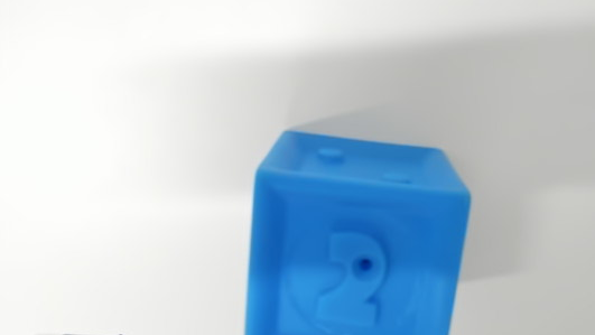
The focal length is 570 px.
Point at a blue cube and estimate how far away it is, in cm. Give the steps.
Location: (360, 224)
Endpoints: (251, 243), (459, 265)
Size in the image = sqrt((459 - 251)**2 + (265 - 243)**2) = 209 px
Actual size ~ 5.3 cm
Depth = focal length * actual size / size in the image = 570 * 5.3 / 209 = 14.5 cm
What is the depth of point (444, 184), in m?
0.14
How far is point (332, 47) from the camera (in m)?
0.18
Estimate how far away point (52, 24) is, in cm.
17.6
